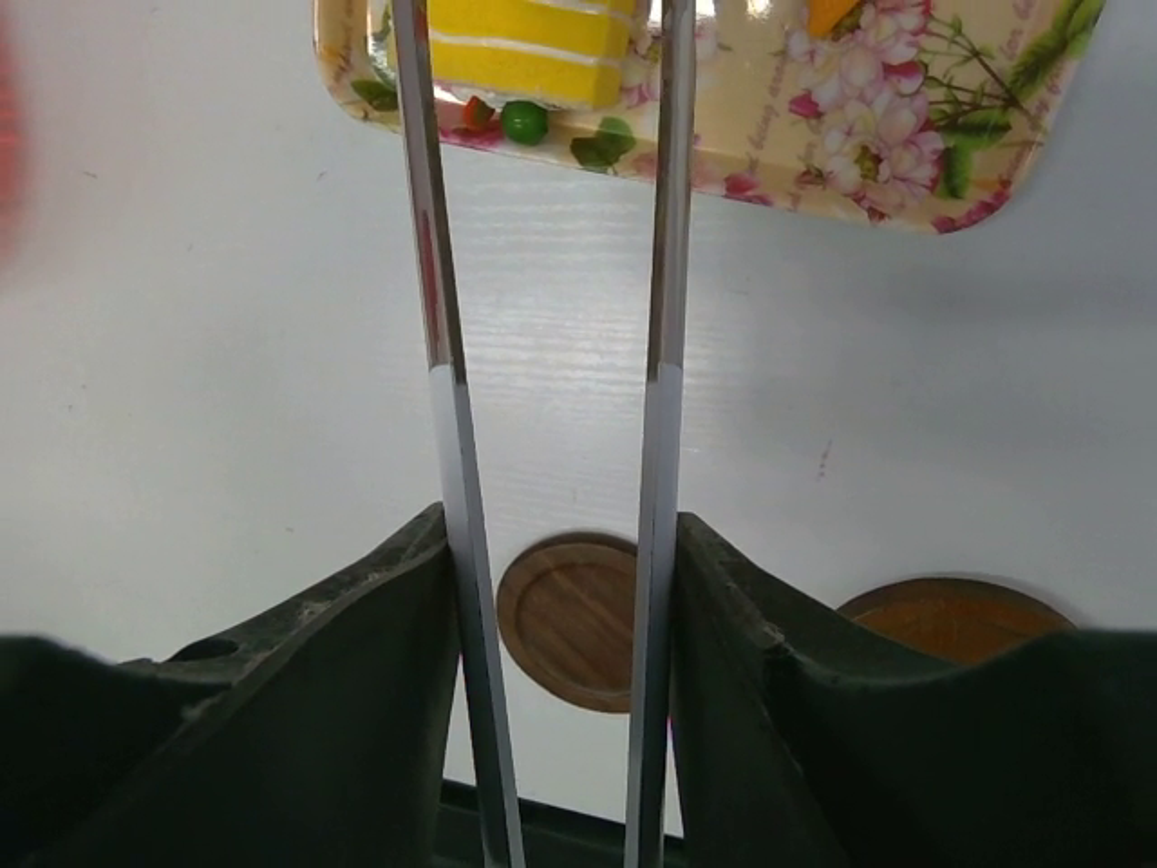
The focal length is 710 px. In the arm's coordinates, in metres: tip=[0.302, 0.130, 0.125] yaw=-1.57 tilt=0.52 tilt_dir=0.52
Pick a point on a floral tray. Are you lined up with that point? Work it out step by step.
Floral tray: pixel (910, 122)
Spot straight below the gripper: (561, 517)
Error right in the picture ≈ 0.069 m
Error up in the picture ≈ 0.075 m
Picture right, in the arm's axes = (cos(yaw), sin(yaw)) = (cos(-1.57), sin(-1.57)) = (0.001, -1.000)
Picture up, in the arm's axes = (-sin(yaw), cos(yaw)) = (1.000, 0.001)
Move = error right * picture right + error up * picture up = 0.069 * (0.001, -1.000) + 0.075 * (1.000, 0.001) = (0.075, -0.069) m
Goal = tip + move = (0.302, 0.130) + (0.075, -0.069) = (0.377, 0.061) m
Distance to move = sqrt(0.075^2 + (-0.069)^2) = 0.102 m
Lined up (within 0.02 m)? 0.102 >= 0.02, so no
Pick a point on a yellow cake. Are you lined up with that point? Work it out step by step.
Yellow cake: pixel (552, 53)
Spot straight below the gripper: (561, 517)
Error right in the picture ≈ -0.028 m
Error up in the picture ≈ 0.092 m
Picture right, in the arm's axes = (cos(yaw), sin(yaw)) = (cos(-1.57), sin(-1.57)) = (0.001, -1.000)
Picture up, in the arm's axes = (-sin(yaw), cos(yaw)) = (1.000, 0.001)
Move = error right * picture right + error up * picture up = -0.028 * (0.001, -1.000) + 0.092 * (1.000, 0.001) = (0.092, 0.028) m
Goal = tip + move = (0.302, 0.130) + (0.092, 0.028) = (0.394, 0.158) m
Distance to move = sqrt(0.092^2 + 0.028^2) = 0.096 m
Lined up (within 0.02 m)? 0.096 >= 0.02, so no
